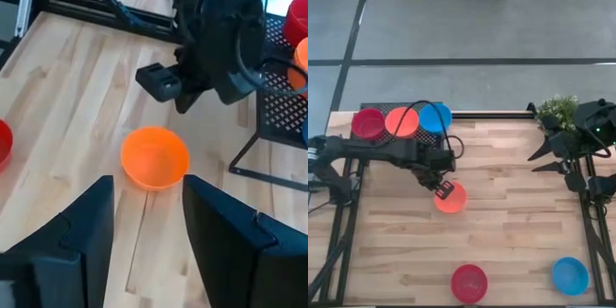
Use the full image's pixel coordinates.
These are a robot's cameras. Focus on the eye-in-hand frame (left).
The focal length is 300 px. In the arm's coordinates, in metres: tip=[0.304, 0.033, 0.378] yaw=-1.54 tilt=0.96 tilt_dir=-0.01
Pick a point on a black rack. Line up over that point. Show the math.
Black rack: pixel (276, 106)
Where the gripper would land: (118, 303)
Offset right in the image ≈ 0.246 m
Offset up in the image ≈ 0.271 m
Image right, in the arm's axes = (cos(yaw), sin(yaw)) = (cos(-1.54), sin(-1.54)) = (0.031, -1.000)
Image up, in the arm's axes = (-sin(yaw), cos(yaw)) = (1.000, 0.031)
Move = offset right · image right + offset up · image up = 0.246 · (0.031, -1.000) + 0.271 · (1.000, 0.031) = (0.279, -0.238) m
Goal = tip + move = (0.304, 0.033) + (0.279, -0.238) = (0.583, -0.205) m
Length of the move = √(0.279² + (-0.238)²) = 0.367 m
Lined up already (within 0.02 m)? 0.367 ≥ 0.02, so no
